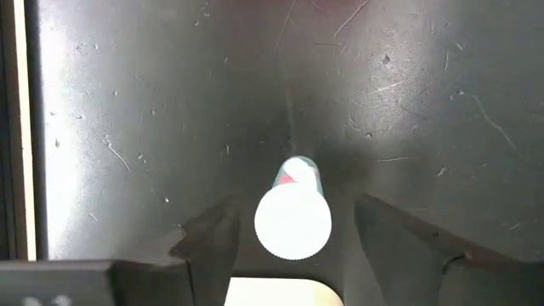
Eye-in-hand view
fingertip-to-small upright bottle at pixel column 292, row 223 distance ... 1 cm
